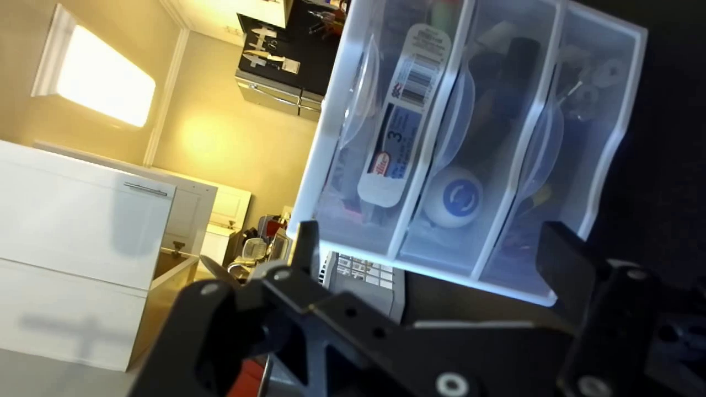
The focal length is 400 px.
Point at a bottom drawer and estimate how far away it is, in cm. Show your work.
Location: (69, 318)
Endpoints: (55, 358), (73, 276)
Apparent size = sqrt((73 - 55)^2 + (358 - 276)^2) = 84 px
Physical size ≈ 31.4 cm
Depth = focal length * physical size / apparent size = 400 * 31.4 / 84 = 149.5 cm
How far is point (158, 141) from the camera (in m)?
3.74
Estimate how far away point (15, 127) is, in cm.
213.9
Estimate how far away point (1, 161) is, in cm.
145.5
